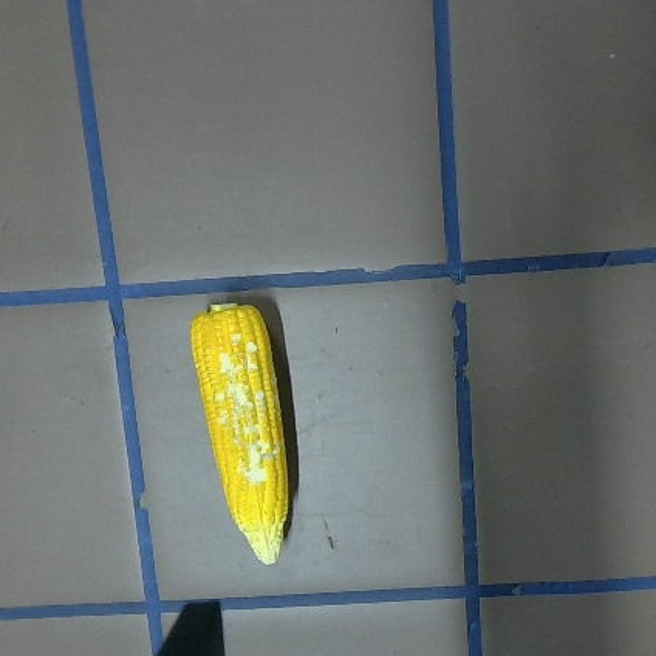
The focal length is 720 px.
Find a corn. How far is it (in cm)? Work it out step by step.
Location: (229, 339)
Edges: (222, 305), (273, 563)
Size in the image = sqrt((273 - 222)^2 + (563 - 305)^2) = 263 px
Physical size ≈ 18.3 cm
Distance from the camera = focal length * physical size / size in the image = 720 * 18.3 / 263 = 50.1 cm
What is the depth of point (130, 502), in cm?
52.9
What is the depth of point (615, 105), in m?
0.465
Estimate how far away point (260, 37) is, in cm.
46.0
